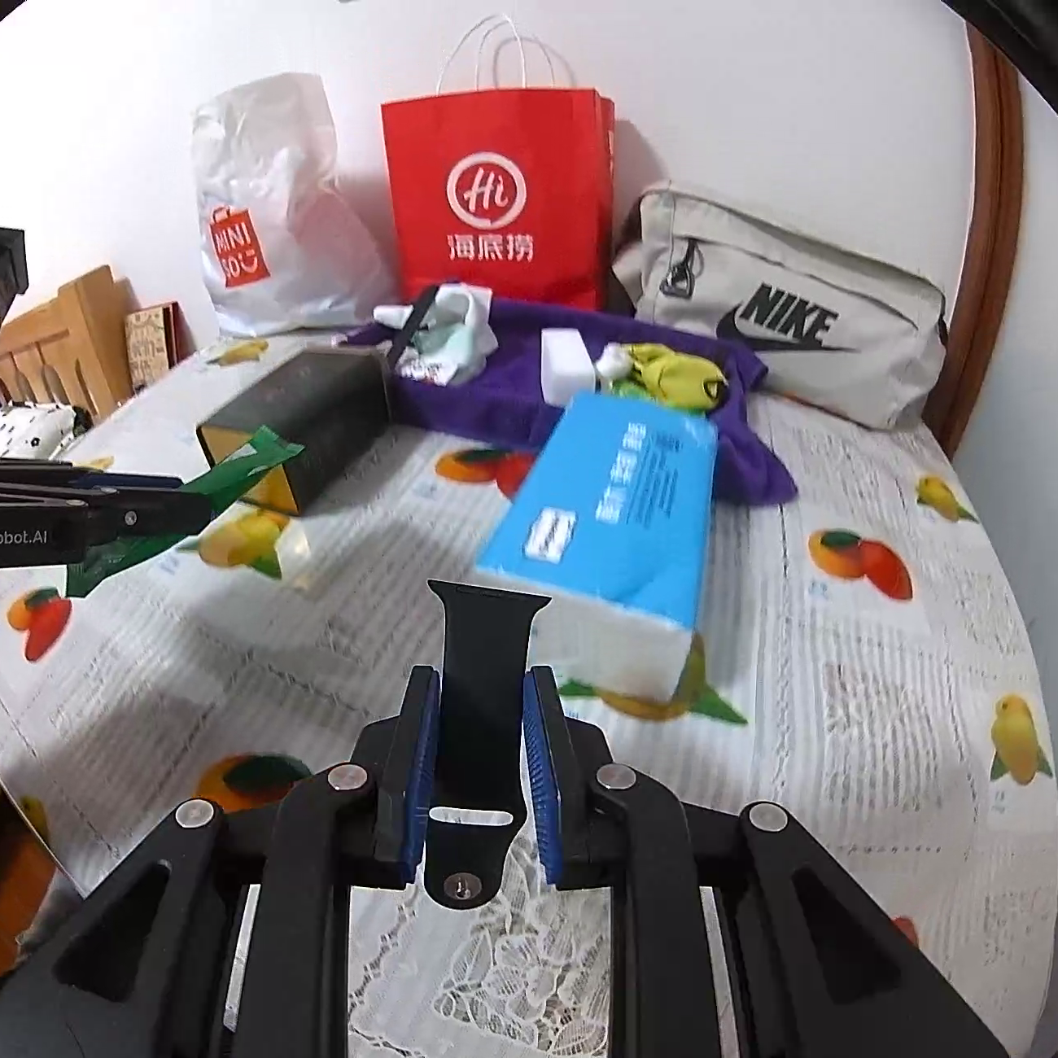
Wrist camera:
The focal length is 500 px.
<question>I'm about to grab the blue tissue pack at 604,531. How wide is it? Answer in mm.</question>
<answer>Approximately 83 millimeters.</answer>
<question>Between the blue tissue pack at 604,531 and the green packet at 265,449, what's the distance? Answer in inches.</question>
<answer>Approximately 6.1 inches.</answer>
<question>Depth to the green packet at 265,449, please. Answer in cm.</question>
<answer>Approximately 21.5 centimeters.</answer>
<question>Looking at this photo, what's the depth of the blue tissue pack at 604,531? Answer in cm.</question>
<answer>Approximately 19.3 centimeters.</answer>
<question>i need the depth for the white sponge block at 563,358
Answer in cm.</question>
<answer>Approximately 32.4 centimeters.</answer>
